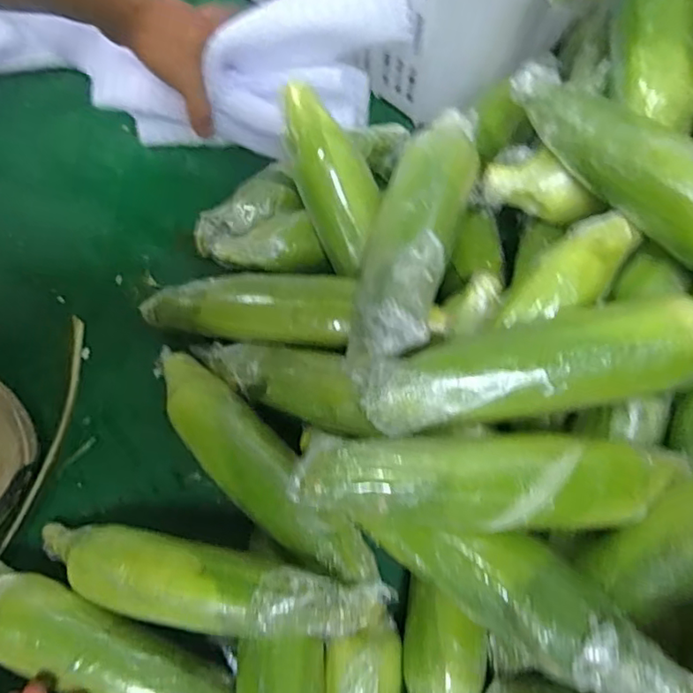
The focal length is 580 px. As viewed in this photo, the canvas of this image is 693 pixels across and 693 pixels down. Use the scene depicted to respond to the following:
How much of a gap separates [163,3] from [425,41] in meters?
0.223

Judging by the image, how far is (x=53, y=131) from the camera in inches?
23.21

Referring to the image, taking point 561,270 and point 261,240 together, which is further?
point 261,240

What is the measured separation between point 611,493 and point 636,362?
0.073 metres

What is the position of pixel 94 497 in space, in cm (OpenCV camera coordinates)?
(-20.1, 12.0, 45.1)

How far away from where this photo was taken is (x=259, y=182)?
514 millimetres

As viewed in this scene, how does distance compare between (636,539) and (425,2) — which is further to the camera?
(425,2)

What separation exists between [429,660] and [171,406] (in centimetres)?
26.1

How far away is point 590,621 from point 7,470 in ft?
1.297

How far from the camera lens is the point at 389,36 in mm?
500

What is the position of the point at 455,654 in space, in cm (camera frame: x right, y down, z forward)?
(7.1, 20.0, 37.0)

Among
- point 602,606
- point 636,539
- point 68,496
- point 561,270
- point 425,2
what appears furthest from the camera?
point 425,2

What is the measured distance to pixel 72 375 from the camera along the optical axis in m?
0.490

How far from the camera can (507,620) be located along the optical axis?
1.058ft

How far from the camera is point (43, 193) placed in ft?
1.823

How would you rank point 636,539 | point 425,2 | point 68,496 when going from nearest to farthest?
point 636,539
point 68,496
point 425,2

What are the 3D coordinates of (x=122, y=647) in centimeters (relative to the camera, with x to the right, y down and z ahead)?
(-14.6, 19.6, 36.5)

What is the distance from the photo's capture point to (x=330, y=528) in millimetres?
367

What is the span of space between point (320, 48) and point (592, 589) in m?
0.468

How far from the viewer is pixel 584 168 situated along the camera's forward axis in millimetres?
399

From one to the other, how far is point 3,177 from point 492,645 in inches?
23.33

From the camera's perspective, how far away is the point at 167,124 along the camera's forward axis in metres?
0.571
